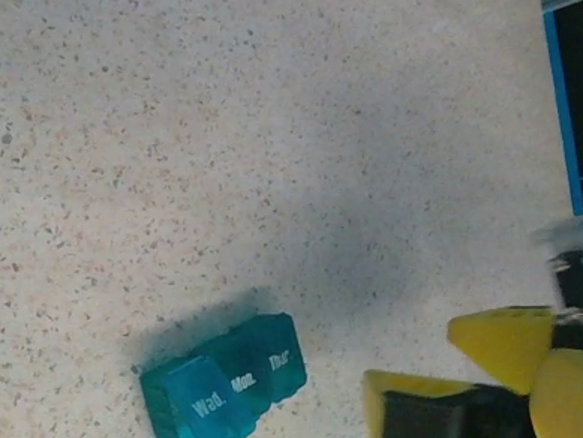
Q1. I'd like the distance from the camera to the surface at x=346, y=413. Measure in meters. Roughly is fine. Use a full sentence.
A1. Measured from the camera, the surface at x=346, y=413 is 0.37 m away.

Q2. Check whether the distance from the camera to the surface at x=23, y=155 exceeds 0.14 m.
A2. yes

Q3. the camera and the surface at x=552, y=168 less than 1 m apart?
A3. yes

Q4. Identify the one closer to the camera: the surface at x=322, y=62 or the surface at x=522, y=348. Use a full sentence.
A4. The nearer to the camera, of the surface at x=322, y=62 and the surface at x=522, y=348, is the surface at x=522, y=348.

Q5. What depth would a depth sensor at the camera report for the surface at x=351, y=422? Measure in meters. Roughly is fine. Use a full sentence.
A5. The range from the camera to the surface at x=351, y=422 is 0.38 m.

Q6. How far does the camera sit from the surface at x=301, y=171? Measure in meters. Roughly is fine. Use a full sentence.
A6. The depth of the surface at x=301, y=171 is 0.37 m.

